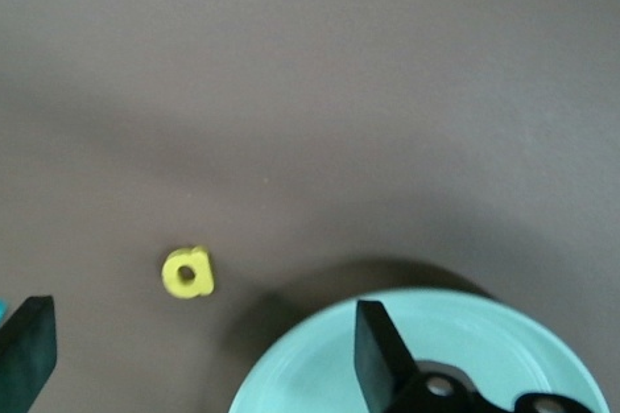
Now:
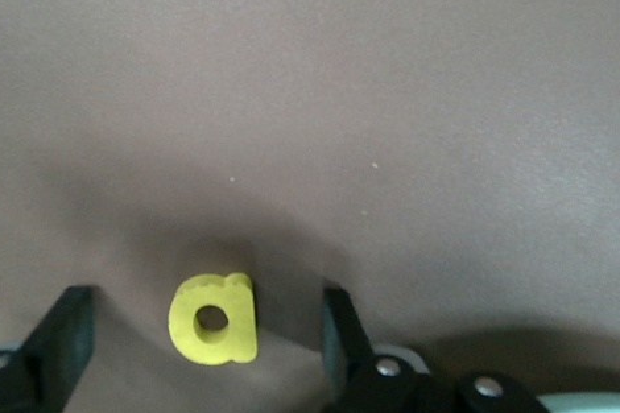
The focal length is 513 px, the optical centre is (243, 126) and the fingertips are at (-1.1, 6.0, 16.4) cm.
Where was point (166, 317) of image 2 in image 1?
[161, 273]
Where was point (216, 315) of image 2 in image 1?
[188, 270]
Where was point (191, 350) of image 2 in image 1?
[176, 291]
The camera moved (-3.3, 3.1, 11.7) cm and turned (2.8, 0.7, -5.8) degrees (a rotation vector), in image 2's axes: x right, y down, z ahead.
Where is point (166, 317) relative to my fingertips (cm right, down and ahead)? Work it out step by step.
Same point in image 1: (161, 273)
Lens distortion: small
Without the rotation = (161, 273) rotated by (-2.8, -0.7, 5.8) degrees = (137, 291)
Parallax in x = 137 - 166 = -29 px
Pixels from centre = 137 - 243 = -106 px
Depth = (focal length · move right - pixels from centre · move ahead) / parallax = (513 · (-3.3) - (-106) · 11.7) / (-29) = (-1692.9 - (-1240.2)) / (-29) = -452.7 / (-29) = 15.6 cm
Right of the camera = (x - centre x) · depth / focal length = (166 - 243) · 15.6 / 513 = -2.3 cm
Down from the camera = (y - centre y) · depth / focal length = (317 - 126) · 15.6 / 513 = 5.8 cm
From the fingertips = (right, down, depth) - fingertips = (-2.3, 5.8, 15.6) - (-1.1, 6.0, 16.4) = (-1.2, -0.2, -0.8) cm
Between the fingers? yes
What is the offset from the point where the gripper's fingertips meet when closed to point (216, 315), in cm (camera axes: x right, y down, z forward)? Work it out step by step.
Same point in image 1: (188, 270)
Lens distortion: small
Without the rotation = (188, 270) rotated by (-2.8, -0.7, 5.8) degrees = (165, 291)
Parallax in x = 165 - 216 = -51 px
Pixels from centre = 165 - 243 = -78 px
Depth = (focal length · move right - pixels from centre · move ahead) / parallax = (513 · (-3.3) - (-78) · 11.7) / (-51) = (-1692.9 - (-912.6)) / (-51) = -780.3 / (-51) = 15.3 cm
Right of the camera = (x - centre x) · depth / focal length = (216 - 243) · 15.3 / 513 = -0.8 cm
Down from the camera = (y - centre y) · depth / focal length = (315 - 126) · 15.3 / 513 = 5.6 cm
From the fingertips = (right, down, depth) - fingertips = (-0.8, 5.6, 15.3) - (-1.1, 6.0, 16.4) = (0.3, -0.4, -1.1) cm
Between the fingers? yes
